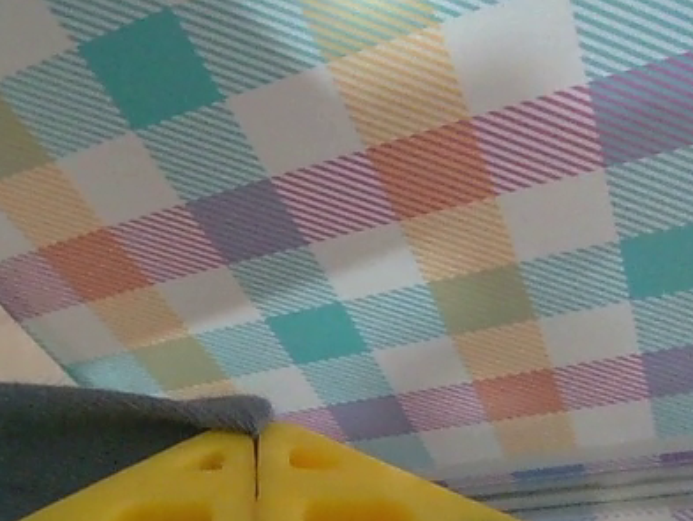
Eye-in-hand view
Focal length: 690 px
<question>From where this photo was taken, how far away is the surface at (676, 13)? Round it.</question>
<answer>49 centimetres</answer>
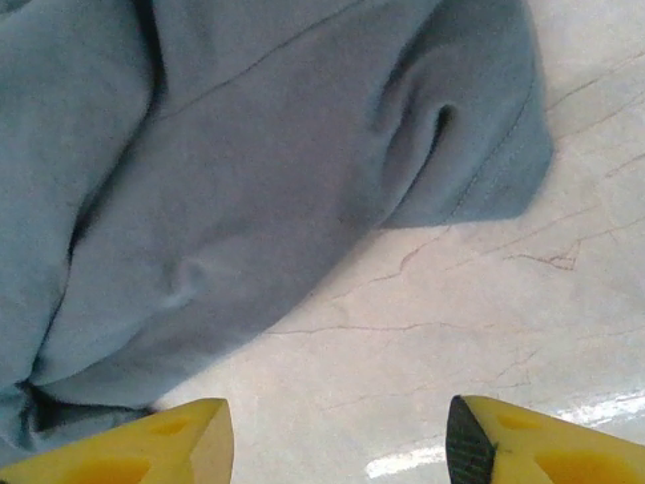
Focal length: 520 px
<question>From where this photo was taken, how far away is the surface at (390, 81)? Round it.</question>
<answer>17 centimetres</answer>
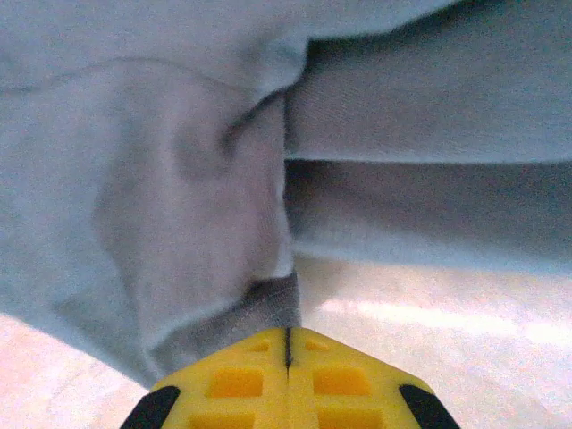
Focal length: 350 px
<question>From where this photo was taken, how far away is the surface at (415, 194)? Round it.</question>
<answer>11 centimetres</answer>
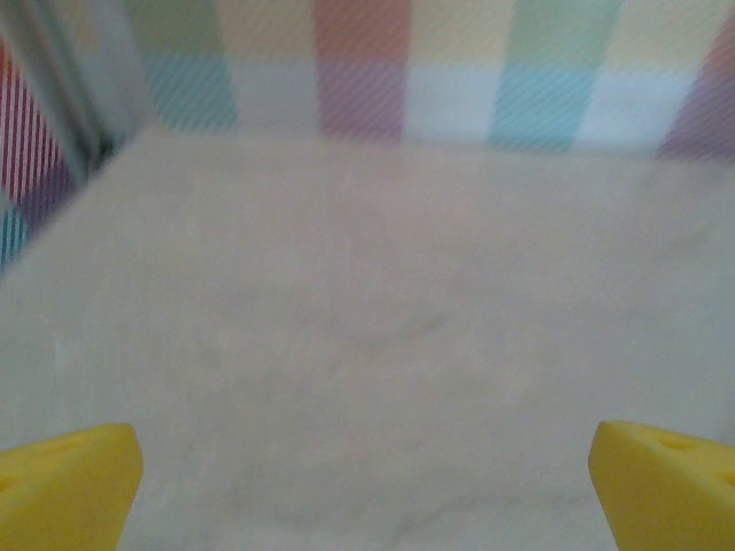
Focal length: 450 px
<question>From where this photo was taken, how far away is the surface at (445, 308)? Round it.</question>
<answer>31 centimetres</answer>
